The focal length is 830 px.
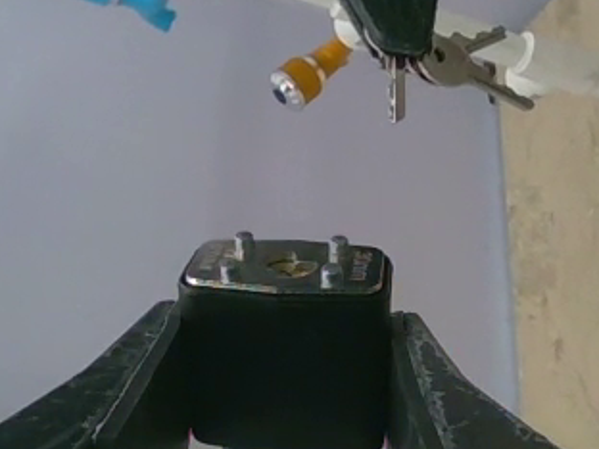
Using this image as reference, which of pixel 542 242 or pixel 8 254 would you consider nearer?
pixel 8 254

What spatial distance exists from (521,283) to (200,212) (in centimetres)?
34.9

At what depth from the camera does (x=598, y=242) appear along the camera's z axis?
0.764 metres

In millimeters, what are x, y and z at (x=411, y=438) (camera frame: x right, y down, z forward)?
(13, 25, 97)

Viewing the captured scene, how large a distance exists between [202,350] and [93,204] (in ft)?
2.273

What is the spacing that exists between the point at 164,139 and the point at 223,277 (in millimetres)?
742

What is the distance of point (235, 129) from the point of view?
35.04 inches

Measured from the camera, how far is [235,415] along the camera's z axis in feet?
0.432

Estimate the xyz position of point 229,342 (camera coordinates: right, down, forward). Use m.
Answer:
(-0.011, 0.018, 0.128)

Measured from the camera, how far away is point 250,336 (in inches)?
5.00

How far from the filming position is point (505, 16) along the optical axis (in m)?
0.984

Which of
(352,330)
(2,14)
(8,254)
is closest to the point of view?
(352,330)

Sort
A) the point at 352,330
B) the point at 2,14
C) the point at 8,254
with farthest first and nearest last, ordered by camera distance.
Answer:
the point at 2,14, the point at 8,254, the point at 352,330

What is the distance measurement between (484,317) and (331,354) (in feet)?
2.656

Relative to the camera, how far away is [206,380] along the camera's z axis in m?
0.131

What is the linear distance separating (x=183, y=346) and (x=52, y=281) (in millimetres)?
660

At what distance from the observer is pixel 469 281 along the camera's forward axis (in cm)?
91.9

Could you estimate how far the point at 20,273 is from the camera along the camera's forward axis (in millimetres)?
747

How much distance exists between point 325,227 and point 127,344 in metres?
0.759

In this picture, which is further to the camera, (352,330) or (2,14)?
(2,14)

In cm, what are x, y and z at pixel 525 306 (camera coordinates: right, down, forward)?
(24.0, 8.6, 86.7)

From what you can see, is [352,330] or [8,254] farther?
[8,254]

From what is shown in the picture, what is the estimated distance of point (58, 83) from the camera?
836 millimetres
